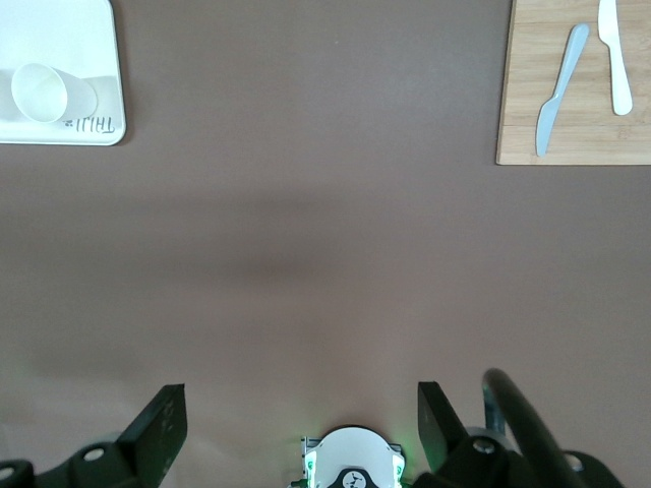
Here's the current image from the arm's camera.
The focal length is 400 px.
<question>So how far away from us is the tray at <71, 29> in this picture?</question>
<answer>About 22.5 in.</answer>
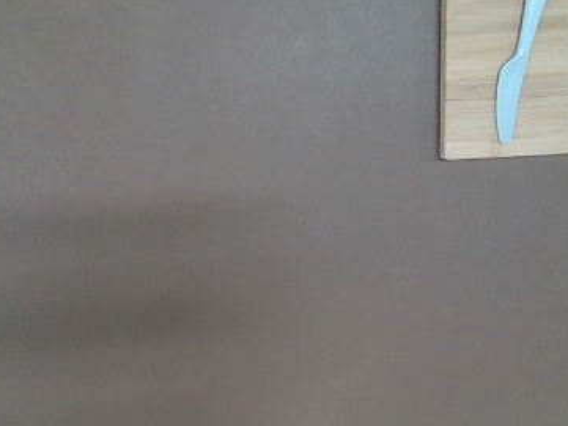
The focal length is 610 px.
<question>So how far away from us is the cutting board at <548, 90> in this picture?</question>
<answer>About 23.6 in.</answer>
